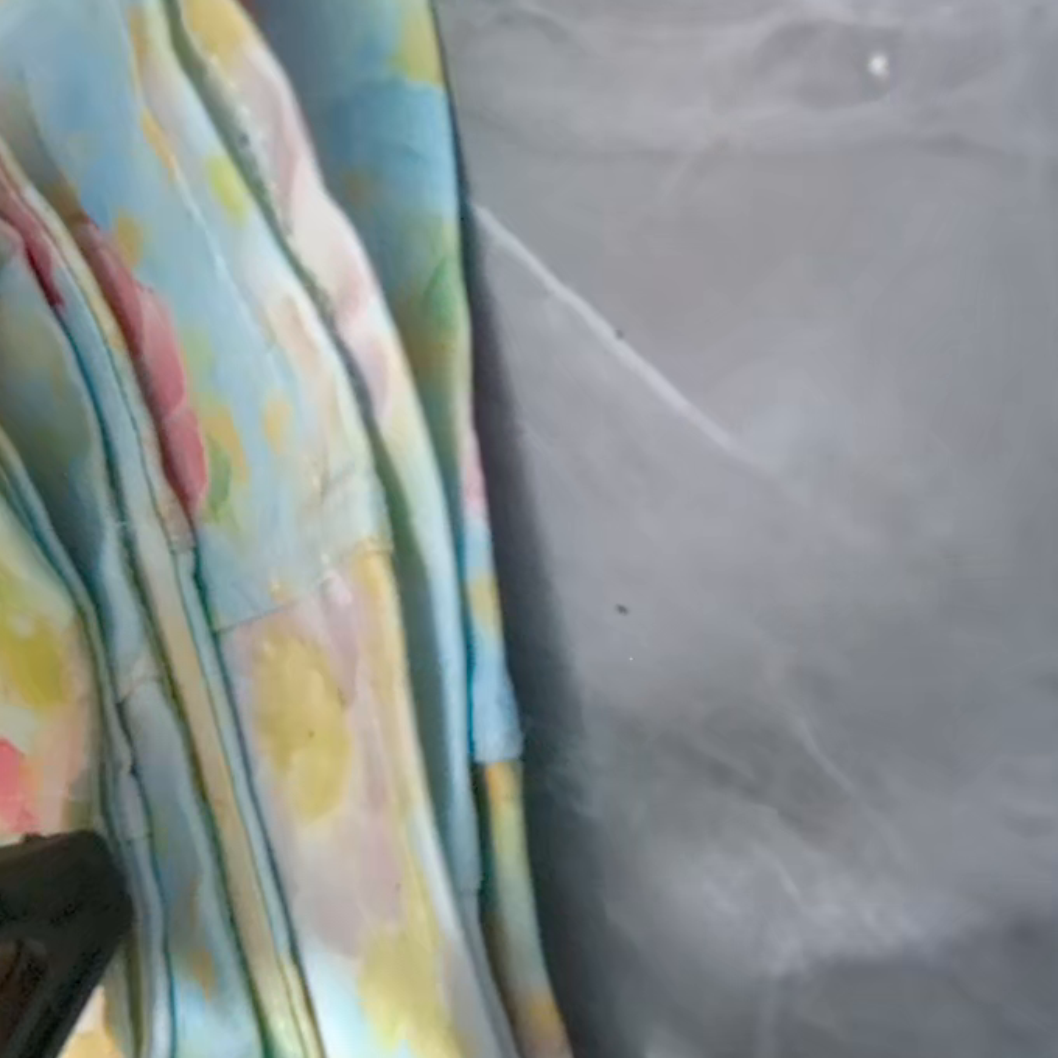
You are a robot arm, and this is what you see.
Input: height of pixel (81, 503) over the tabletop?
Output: 1.5 centimeters
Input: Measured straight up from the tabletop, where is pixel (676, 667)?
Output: 0.0 centimeters
